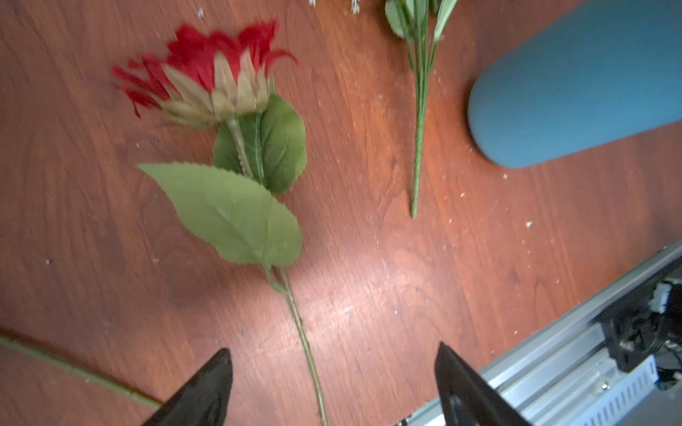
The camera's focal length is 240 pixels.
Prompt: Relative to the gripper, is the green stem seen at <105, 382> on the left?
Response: yep

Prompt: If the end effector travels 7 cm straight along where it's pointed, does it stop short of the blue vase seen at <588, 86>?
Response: yep

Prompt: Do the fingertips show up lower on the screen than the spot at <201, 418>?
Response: nope

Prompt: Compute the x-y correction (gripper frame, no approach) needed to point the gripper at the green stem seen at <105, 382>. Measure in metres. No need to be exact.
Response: left: 0.15 m and down: 0.07 m

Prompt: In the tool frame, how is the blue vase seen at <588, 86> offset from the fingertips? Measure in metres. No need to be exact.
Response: right: 0.16 m, up: 0.09 m and forward: 0.10 m

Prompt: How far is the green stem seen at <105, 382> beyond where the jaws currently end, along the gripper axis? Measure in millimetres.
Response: about 34 mm

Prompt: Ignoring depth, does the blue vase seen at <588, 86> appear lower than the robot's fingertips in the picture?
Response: nope

